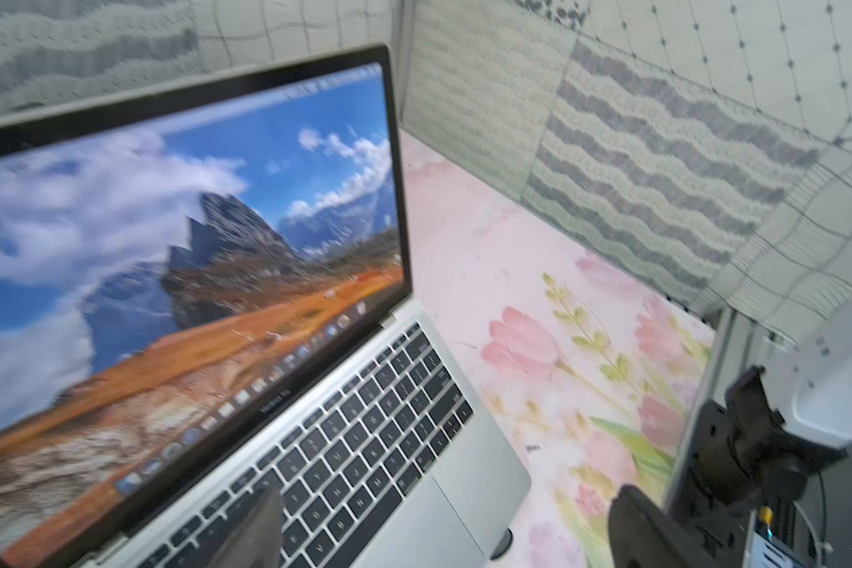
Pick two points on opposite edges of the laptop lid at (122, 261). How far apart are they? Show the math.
Real size: about 21.5 cm
Edges: (92, 104), (169, 501)
Apparent size = sqrt((169 - 92)^2 + (501 - 104)^2) = 404 px
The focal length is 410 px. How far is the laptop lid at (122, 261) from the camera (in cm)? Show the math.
Distance from the camera = focal length * real size / apparent size = 410 * 21.5 / 404 = 21.8 cm
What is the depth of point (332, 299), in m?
0.314
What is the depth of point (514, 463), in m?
0.410
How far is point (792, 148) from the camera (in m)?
0.532
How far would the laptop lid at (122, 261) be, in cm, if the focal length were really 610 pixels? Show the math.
Distance from the camera = focal length * real size / apparent size = 610 * 21.5 / 404 = 32.5 cm
